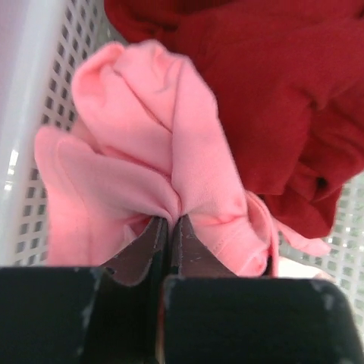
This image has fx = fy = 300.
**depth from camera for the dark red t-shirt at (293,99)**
15.4 cm, roughly.

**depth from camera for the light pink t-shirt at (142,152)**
The light pink t-shirt at (142,152) sits about 14.9 cm away.

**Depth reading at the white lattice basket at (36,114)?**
It's 15.6 cm away.

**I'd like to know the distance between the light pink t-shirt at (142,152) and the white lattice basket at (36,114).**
My estimate is 6.1 cm.

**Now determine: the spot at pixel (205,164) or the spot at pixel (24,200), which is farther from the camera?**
It's the spot at pixel (24,200).

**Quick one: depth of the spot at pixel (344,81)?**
Roughly 15.2 cm from the viewpoint.

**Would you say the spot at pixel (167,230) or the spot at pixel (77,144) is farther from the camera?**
The spot at pixel (77,144), I'd say.

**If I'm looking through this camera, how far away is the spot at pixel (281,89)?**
15.3 cm, roughly.

